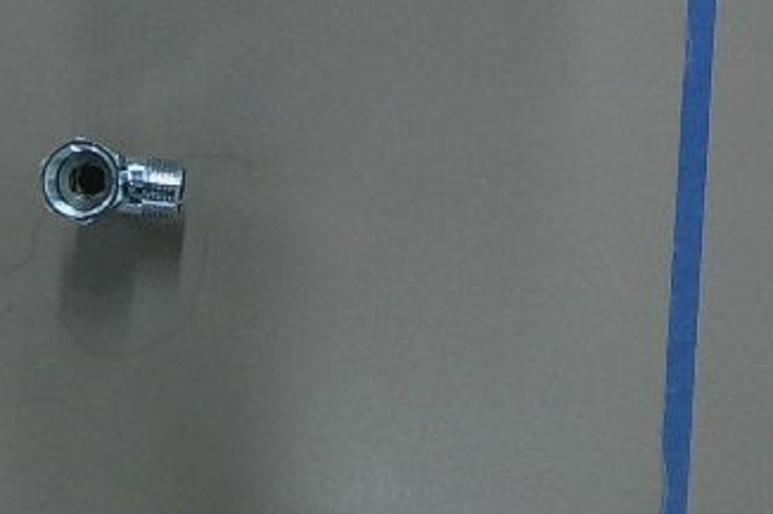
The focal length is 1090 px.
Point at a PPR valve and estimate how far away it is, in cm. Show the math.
Location: (88, 181)
Edge pixels: (41, 181), (183, 181)
Span in the image = 183 - 41 = 142 px
Physical span: about 4.5 cm
Distance = focal length * physical span / span in the image = 1090 * 4.5 / 142 = 34.5 cm
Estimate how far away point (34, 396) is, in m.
0.384
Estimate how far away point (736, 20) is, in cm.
39.0
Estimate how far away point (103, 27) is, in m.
0.392
